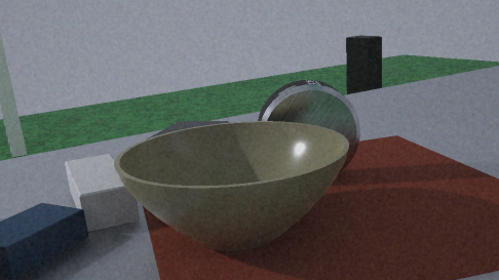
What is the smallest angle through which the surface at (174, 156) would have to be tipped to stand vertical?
~31°
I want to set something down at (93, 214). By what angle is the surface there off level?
~90°
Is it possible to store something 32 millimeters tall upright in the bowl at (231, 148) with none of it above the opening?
yes
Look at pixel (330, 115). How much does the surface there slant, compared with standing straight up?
~0°
